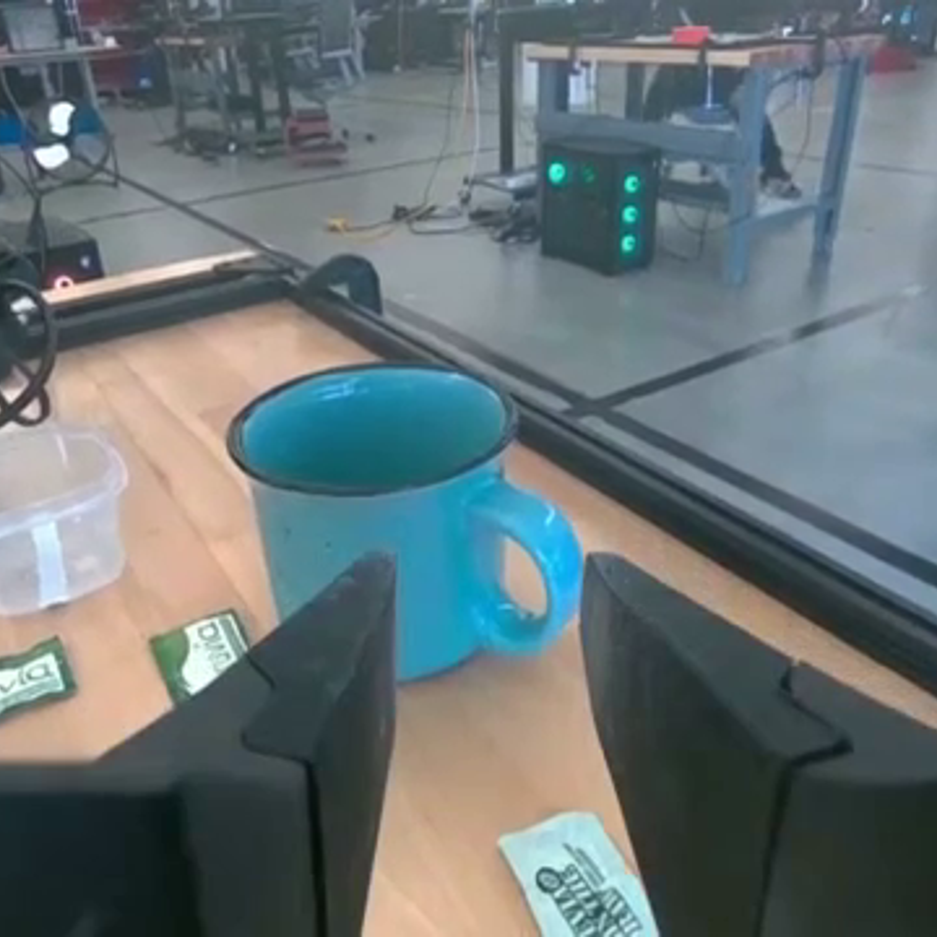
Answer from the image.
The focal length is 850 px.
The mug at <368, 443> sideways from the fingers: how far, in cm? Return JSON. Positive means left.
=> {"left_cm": 3.1}
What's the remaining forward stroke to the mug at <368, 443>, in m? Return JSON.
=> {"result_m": 0.264}
